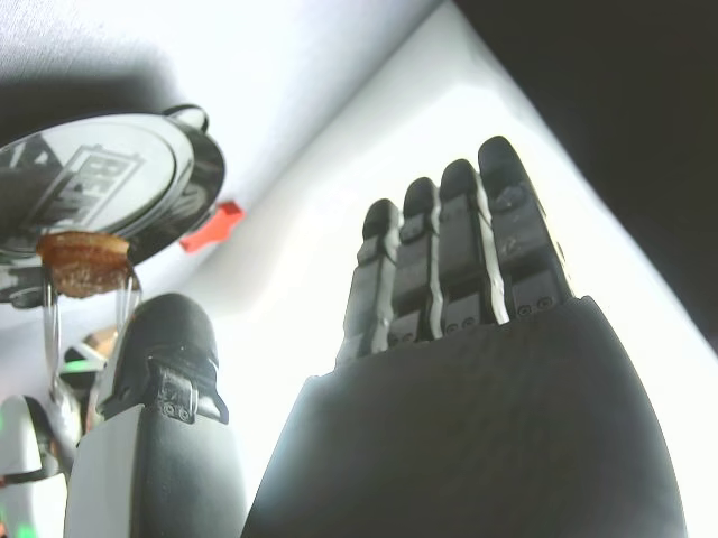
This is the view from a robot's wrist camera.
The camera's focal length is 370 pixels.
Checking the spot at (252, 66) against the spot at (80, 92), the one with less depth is the spot at (80, 92).
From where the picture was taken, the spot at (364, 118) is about 330 mm away.
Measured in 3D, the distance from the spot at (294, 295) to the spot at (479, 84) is 266 mm.
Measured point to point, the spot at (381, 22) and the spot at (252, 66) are 111 mm apart.
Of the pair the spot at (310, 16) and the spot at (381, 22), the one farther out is the spot at (381, 22).
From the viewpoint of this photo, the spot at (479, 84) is 308 mm away.
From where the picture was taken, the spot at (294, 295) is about 397 mm away.
